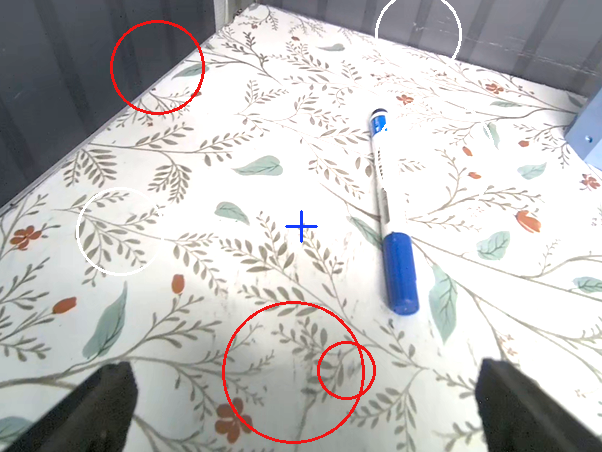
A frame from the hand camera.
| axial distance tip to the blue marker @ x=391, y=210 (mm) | 115 |
